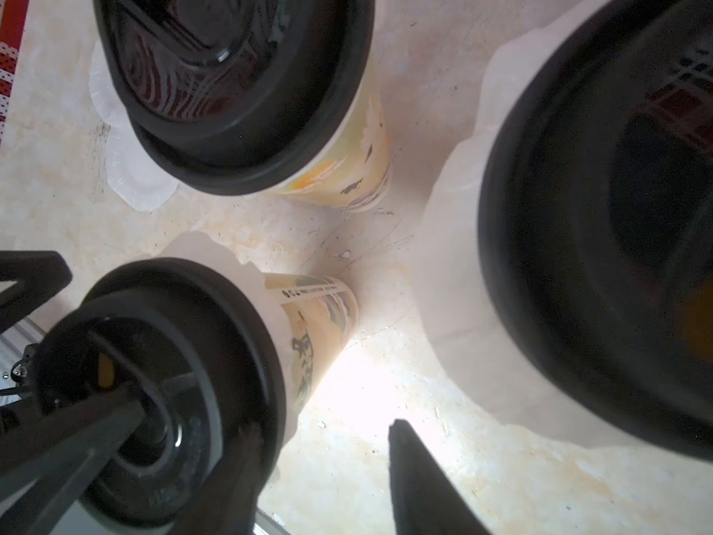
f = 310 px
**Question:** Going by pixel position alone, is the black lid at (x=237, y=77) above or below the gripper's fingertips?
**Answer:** above

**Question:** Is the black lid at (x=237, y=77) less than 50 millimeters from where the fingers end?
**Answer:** no

